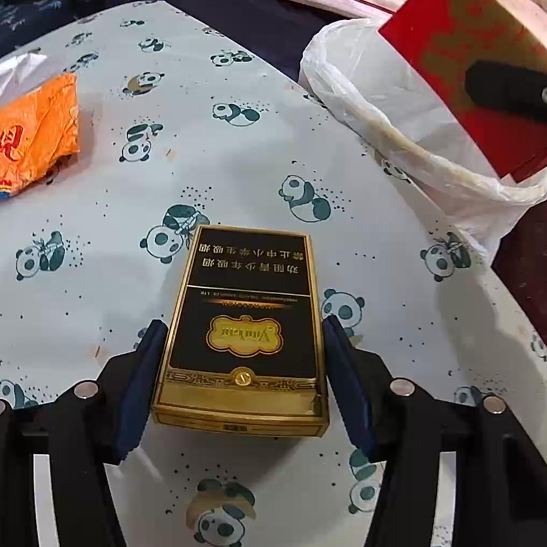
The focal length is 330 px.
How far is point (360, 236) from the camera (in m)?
0.168
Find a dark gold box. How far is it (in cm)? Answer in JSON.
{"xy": [242, 365], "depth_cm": 10.2}
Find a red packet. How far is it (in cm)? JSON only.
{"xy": [449, 24], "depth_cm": 9.9}
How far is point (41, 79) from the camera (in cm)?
23.5
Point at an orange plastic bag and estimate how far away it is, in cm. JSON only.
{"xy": [11, 148], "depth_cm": 18.5}
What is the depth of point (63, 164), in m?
0.199
